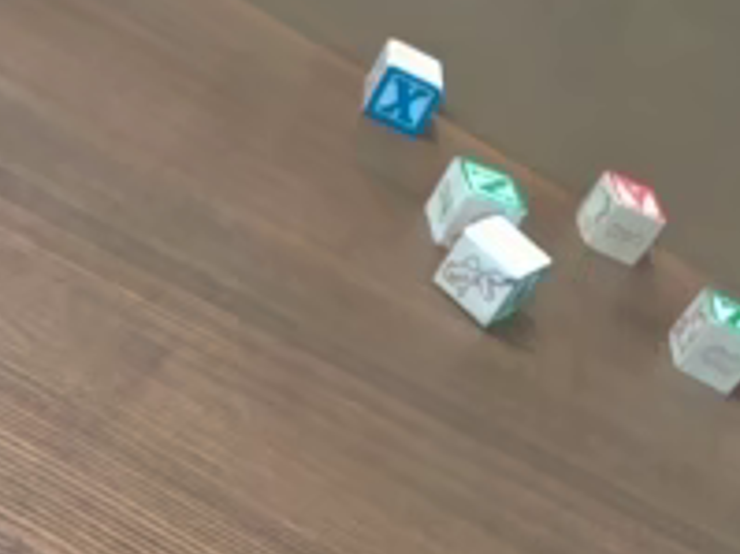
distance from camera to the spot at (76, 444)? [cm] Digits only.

33.7

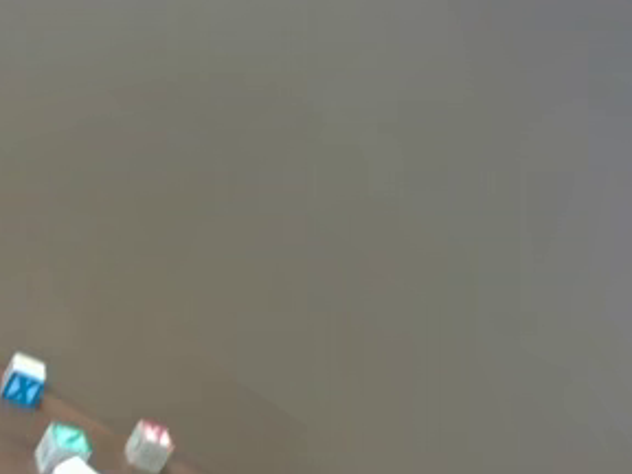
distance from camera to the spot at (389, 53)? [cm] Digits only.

61.0

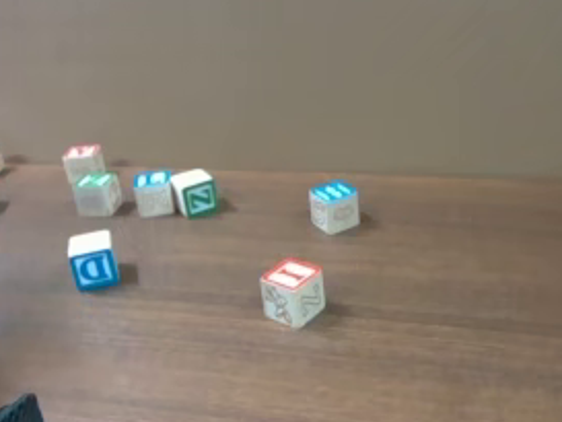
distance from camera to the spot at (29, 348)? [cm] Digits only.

45.4

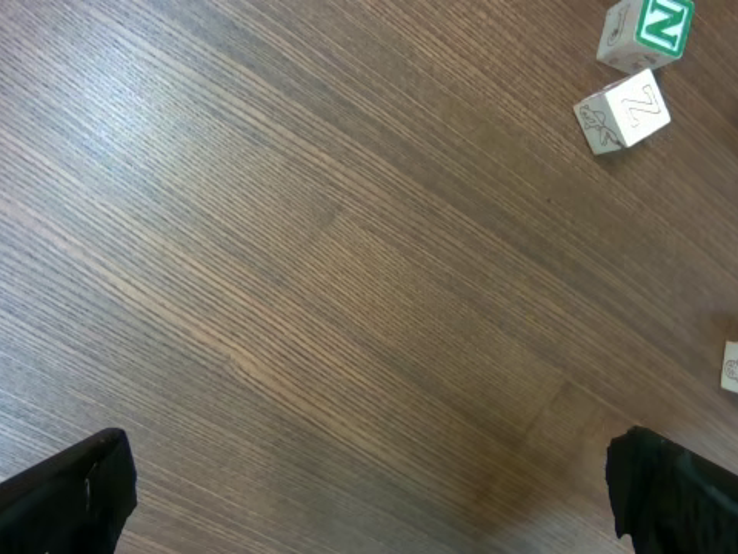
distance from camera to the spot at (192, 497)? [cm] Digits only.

25.3

